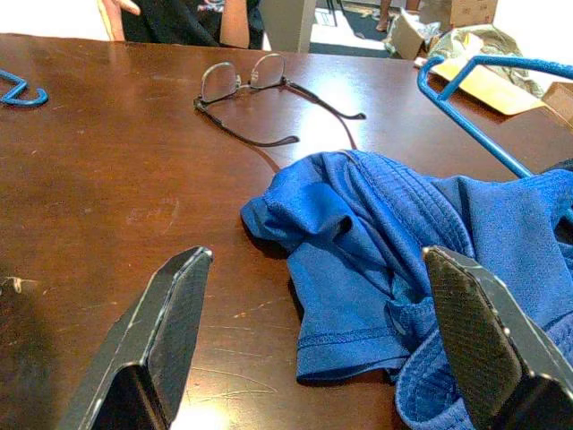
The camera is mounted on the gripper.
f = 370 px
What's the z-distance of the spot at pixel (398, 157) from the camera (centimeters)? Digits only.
39.3
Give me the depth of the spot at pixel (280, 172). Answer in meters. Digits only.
0.289
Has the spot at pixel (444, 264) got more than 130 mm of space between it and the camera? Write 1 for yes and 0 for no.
0
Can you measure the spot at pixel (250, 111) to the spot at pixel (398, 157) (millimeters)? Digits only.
177
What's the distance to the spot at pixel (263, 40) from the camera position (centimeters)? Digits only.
101.4
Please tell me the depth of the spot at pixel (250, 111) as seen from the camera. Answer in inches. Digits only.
16.9
